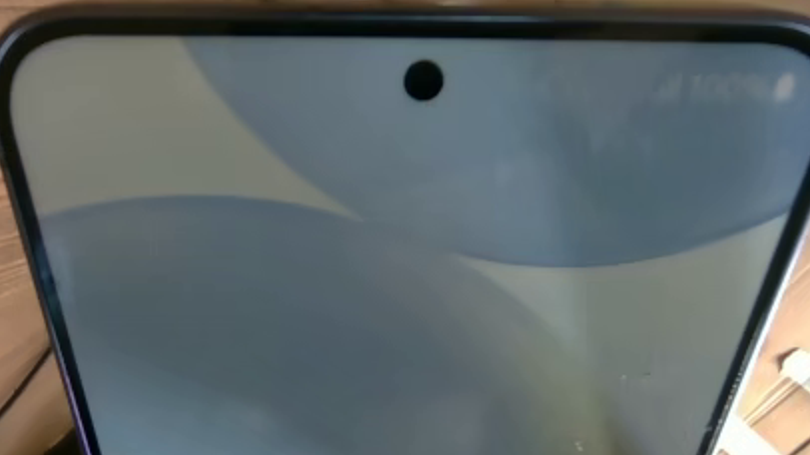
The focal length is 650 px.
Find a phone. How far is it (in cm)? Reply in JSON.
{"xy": [413, 224], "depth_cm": 6.7}
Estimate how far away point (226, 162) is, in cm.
6.4
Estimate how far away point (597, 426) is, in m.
0.079
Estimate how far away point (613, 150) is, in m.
0.063
